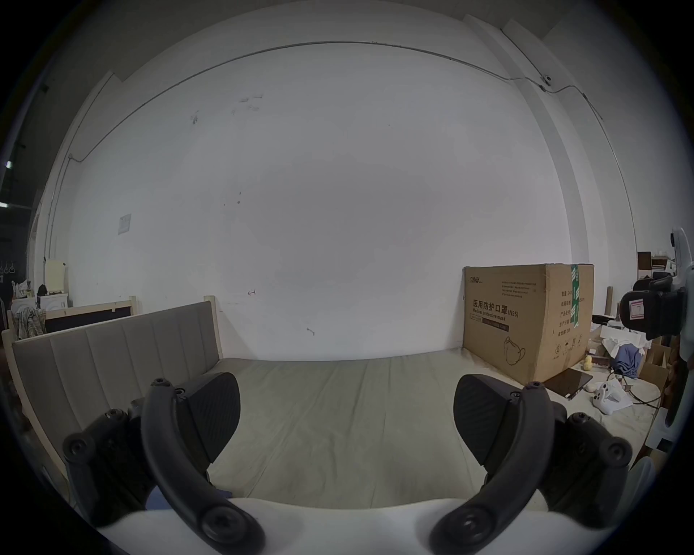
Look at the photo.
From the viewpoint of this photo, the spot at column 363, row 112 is 42 inches away.
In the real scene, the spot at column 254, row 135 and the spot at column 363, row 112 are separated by 29 inches, point to point.
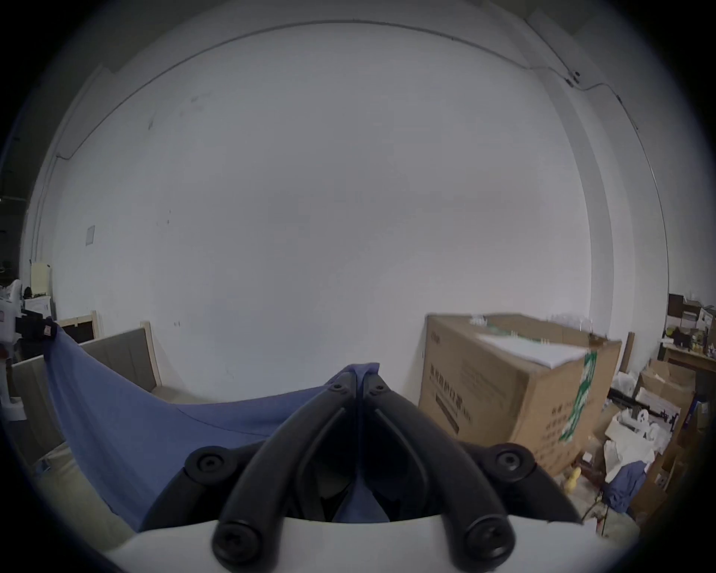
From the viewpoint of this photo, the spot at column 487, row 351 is 17 inches away.
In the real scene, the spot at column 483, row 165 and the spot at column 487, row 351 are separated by 37 inches, point to point.
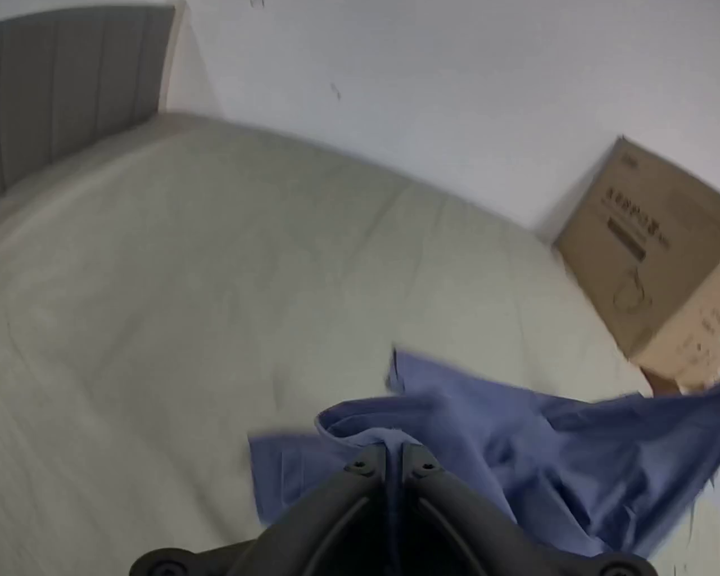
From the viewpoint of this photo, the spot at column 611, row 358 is 22 inches away.
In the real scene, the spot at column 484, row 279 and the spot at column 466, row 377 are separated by 11 inches, point to point.
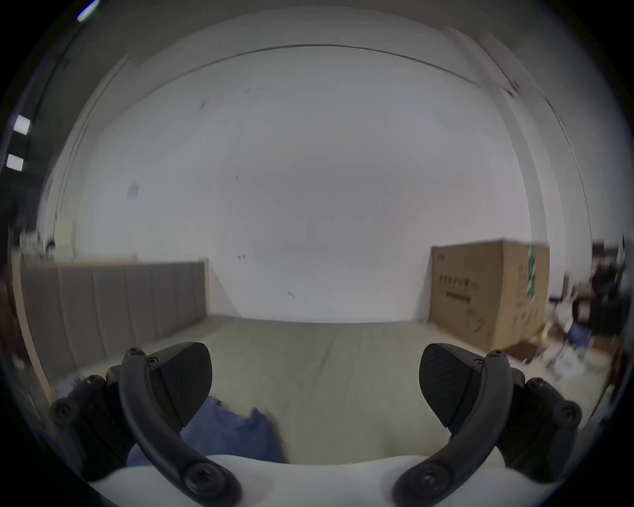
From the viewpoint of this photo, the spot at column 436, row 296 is 40 inches away.
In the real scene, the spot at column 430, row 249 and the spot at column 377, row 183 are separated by 22 inches, point to point.
